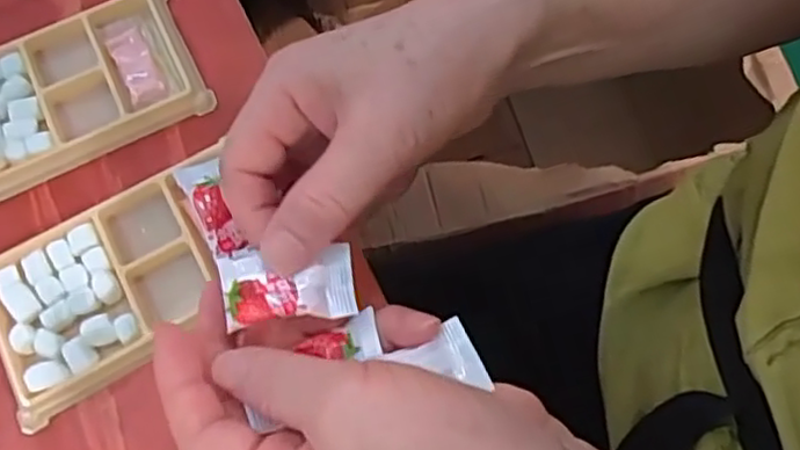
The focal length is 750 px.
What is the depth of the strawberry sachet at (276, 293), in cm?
26.8
